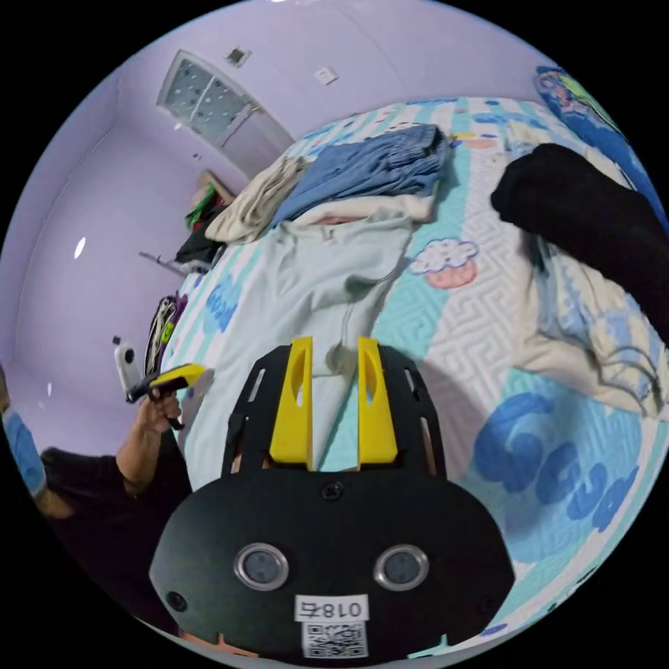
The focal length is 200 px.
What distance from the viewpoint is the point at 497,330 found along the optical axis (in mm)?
146

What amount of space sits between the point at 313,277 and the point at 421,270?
0.157m

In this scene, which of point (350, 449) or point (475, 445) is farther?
point (350, 449)

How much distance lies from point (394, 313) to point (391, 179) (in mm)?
203

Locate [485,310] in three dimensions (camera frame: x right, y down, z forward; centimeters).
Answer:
(14.3, -3.0, 15.7)

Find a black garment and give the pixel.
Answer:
(585, 209)

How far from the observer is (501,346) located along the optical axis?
0.141 meters

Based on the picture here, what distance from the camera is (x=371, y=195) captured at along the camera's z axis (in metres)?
0.247

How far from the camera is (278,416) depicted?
0.071 m

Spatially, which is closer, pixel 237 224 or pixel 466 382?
pixel 466 382

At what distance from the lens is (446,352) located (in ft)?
0.545

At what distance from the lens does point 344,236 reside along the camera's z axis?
0.286 metres

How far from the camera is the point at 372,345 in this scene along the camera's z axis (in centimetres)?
10.9

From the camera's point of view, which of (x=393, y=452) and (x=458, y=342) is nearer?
(x=393, y=452)

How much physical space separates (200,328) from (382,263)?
52.4 cm

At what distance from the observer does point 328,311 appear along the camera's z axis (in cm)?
24.6

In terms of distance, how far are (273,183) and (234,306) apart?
37.4cm

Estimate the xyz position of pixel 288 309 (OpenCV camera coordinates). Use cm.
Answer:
(-7.2, -4.8, 28.7)
